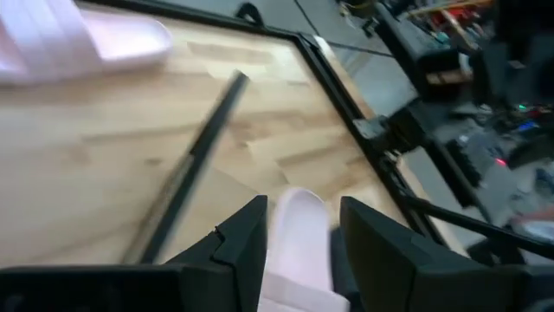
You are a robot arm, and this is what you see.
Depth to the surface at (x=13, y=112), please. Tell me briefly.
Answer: From the lens, the surface at (x=13, y=112) is about 29.6 centimeters away.
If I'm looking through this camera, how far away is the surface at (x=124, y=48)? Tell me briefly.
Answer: Looking through the camera, the surface at (x=124, y=48) is about 38.4 centimeters away.
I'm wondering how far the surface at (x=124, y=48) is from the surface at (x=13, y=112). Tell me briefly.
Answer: distance from the surface at (x=13, y=112) to the surface at (x=124, y=48) is roughly 15.2 centimeters
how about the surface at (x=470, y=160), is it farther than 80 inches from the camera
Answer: no
